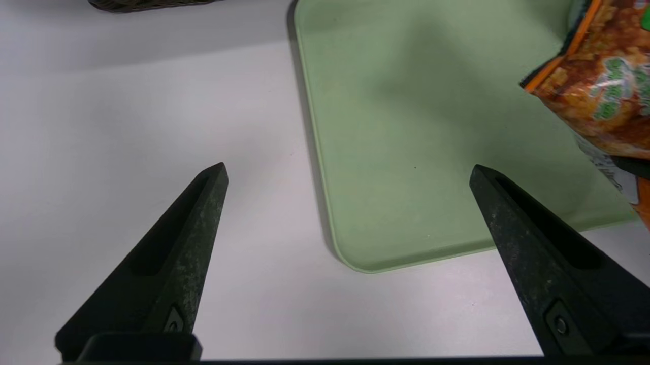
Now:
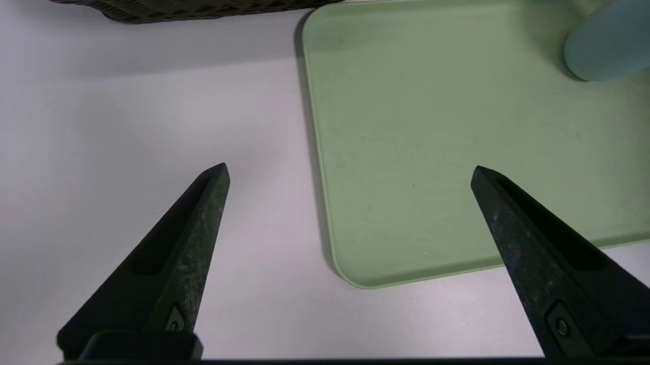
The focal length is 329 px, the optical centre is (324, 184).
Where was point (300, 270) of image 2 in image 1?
[302, 257]
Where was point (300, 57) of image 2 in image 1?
[294, 39]
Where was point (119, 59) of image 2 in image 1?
[109, 50]
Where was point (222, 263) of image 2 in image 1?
[223, 252]
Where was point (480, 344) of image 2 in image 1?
[486, 325]
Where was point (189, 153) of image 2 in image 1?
[185, 143]
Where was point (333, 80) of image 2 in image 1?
[329, 63]
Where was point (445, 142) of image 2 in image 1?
[445, 122]
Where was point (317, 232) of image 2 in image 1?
[317, 219]
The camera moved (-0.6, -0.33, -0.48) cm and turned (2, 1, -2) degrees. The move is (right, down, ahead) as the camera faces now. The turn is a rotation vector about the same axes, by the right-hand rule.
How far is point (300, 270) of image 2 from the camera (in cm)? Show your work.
In image 1: (302, 257)
Lens distortion: small
Without the rotation = (302, 257) rotated by (-2, -1, 2) degrees = (293, 268)
Shift in x = 293 - 300 = -7 px, too small to triangulate
Depth by eye ≈ 29.8 cm
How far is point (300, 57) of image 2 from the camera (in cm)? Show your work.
In image 1: (294, 39)
Lens distortion: small
Without the rotation = (294, 39) rotated by (-2, -1, 2) degrees = (294, 51)
Shift in x = 294 - 300 = -6 px, too small to triangulate
Depth by eye ≈ 31.9 cm
